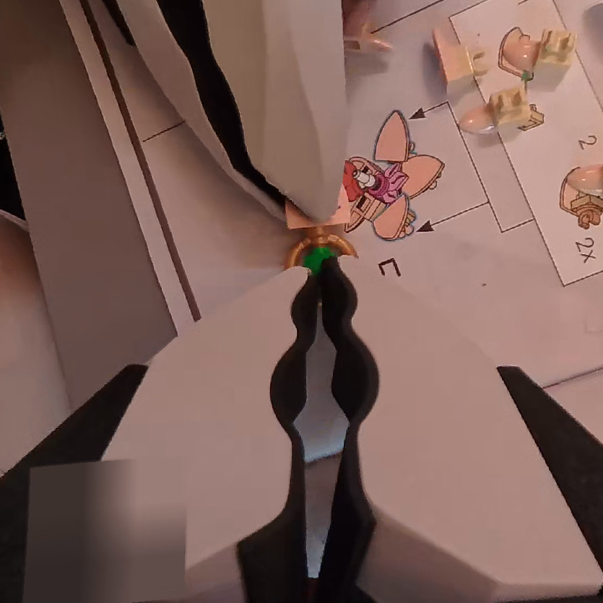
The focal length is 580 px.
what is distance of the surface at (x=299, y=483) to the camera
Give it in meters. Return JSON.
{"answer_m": 0.075}
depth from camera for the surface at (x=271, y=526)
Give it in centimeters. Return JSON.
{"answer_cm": 6.9}
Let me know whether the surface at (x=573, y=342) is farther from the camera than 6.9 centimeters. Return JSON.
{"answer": true}
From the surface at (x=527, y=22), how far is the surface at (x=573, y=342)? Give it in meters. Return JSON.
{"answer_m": 0.081}
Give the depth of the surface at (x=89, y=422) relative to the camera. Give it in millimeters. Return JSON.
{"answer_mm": 84}
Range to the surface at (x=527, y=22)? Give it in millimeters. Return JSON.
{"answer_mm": 146}
